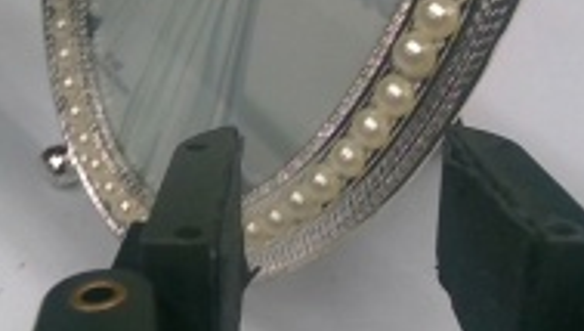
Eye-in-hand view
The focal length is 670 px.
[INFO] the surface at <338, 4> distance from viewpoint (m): 0.13
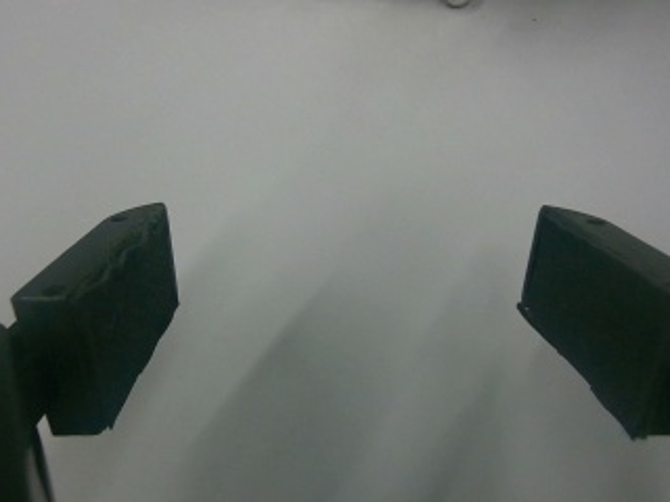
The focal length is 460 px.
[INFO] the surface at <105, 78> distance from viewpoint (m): 0.19
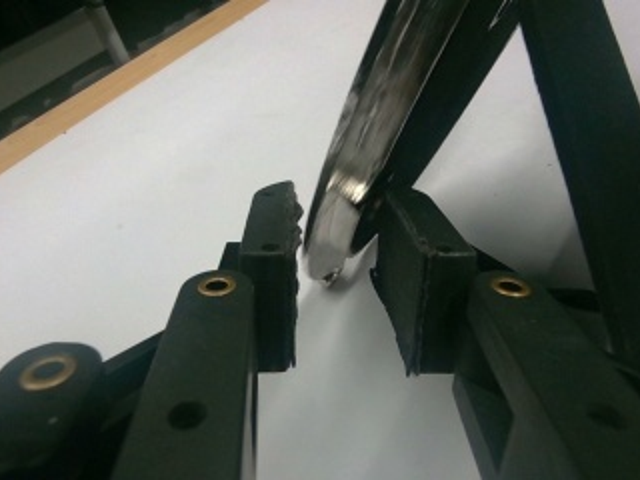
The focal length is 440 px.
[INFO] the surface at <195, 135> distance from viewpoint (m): 0.28
